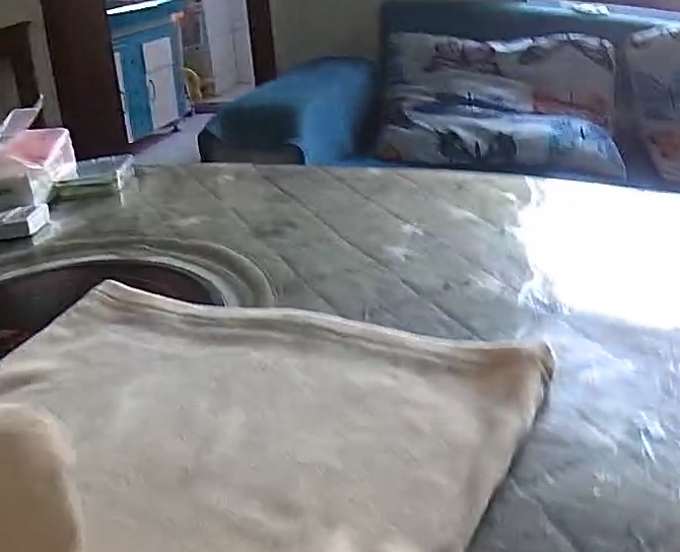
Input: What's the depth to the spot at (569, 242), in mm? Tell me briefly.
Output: Looking through the camera, the spot at (569, 242) is about 521 mm away.
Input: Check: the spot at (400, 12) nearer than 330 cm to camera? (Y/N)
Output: Y
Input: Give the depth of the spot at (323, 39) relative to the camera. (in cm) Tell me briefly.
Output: The z-distance from the camera to the spot at (323, 39) is 225.8 cm.
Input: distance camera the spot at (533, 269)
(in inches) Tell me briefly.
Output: The camera is separated from the spot at (533, 269) by 18.8 in.
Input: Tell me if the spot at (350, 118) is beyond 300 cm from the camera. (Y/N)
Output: N
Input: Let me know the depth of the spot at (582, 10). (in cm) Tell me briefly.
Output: The spot at (582, 10) sits 194.0 cm from the camera.
